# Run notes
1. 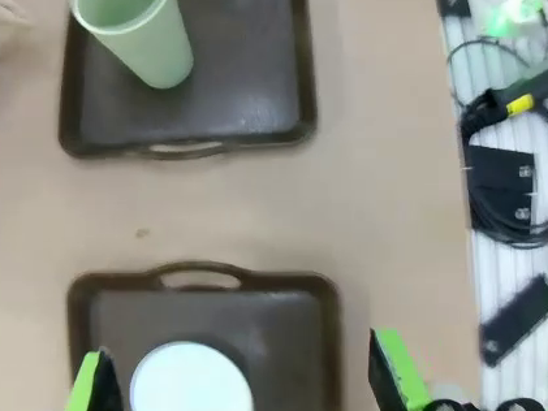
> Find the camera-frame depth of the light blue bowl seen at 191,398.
roughly 41.9 cm
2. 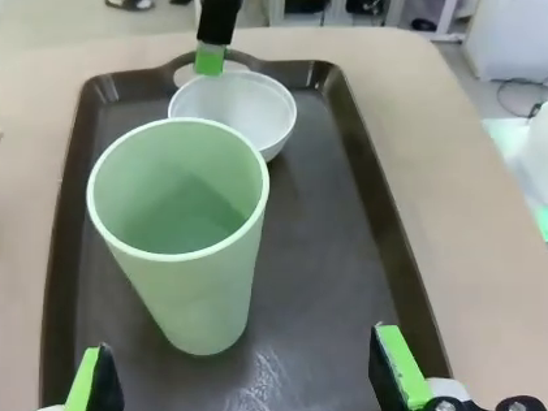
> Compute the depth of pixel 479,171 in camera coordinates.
roughly 46.3 cm
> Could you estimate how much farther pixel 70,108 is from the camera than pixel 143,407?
roughly 18.3 cm
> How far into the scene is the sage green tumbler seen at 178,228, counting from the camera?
roughly 30.7 cm
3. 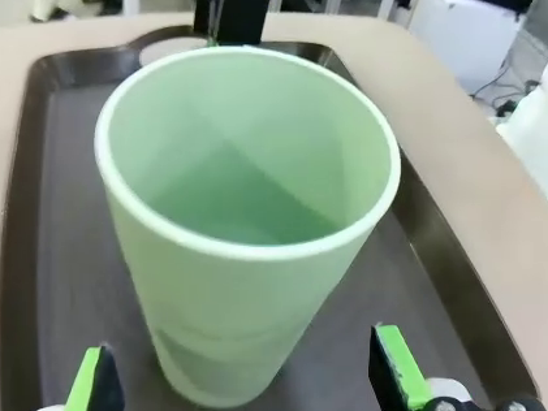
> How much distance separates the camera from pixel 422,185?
roughly 33.3 cm
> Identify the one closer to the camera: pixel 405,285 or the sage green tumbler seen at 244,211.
the sage green tumbler seen at 244,211
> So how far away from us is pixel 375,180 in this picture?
roughly 14.9 cm
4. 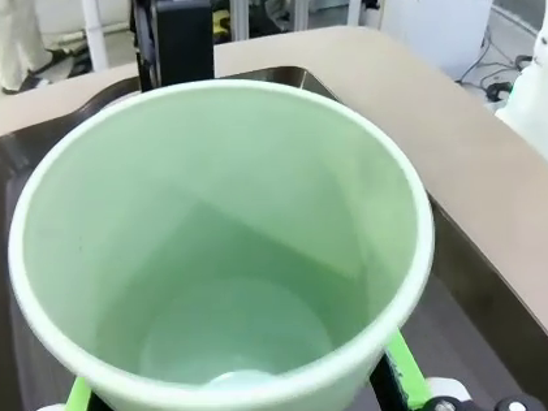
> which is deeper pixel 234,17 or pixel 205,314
pixel 234,17
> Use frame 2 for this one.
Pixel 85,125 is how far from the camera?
roughly 45.2 cm
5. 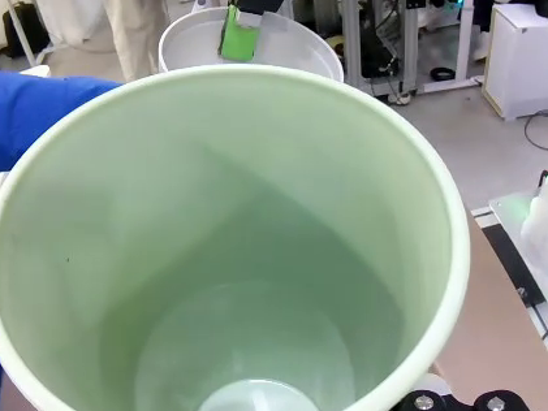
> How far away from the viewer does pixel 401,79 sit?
roughly 214.6 cm
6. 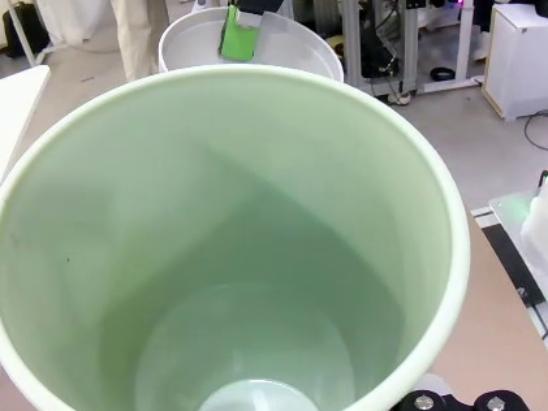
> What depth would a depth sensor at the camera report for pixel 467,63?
roughly 212.6 cm
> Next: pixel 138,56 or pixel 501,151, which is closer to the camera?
pixel 501,151
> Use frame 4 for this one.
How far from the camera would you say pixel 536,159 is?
roughly 36.9 cm
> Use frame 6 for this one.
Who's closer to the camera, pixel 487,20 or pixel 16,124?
pixel 16,124
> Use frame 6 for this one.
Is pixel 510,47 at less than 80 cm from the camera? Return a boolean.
false
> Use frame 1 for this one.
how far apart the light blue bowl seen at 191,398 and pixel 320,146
roughly 29.0 cm
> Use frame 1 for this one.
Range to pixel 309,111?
roughly 48.7 cm
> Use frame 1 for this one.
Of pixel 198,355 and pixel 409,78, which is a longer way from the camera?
pixel 409,78
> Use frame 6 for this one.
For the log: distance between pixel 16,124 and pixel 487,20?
roughly 241.4 cm
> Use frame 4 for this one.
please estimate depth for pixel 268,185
roughly 13.6 cm
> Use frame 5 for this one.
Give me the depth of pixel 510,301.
roughly 45.9 cm
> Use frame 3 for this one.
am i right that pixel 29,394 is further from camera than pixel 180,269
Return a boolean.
true
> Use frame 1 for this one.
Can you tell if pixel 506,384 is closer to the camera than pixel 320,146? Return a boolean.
false
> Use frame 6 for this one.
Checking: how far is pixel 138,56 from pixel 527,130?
roughly 192.9 cm
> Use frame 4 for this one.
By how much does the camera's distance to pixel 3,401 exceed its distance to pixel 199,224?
roughly 6.0 cm
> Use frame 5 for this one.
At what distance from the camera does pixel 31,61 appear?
roughly 298.2 cm
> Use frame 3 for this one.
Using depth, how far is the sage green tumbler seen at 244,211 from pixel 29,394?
roughly 14.9 cm
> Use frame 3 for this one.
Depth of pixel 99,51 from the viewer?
roughly 38.8 cm
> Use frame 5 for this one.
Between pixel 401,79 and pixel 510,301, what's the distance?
roughly 186.1 cm
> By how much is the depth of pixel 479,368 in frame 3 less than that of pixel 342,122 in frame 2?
21.0 cm
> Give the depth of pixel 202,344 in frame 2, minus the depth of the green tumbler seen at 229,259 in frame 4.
14.9 cm
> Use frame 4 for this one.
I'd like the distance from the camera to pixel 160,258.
roughly 14.4 cm
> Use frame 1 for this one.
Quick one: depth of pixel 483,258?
roughly 62.8 cm
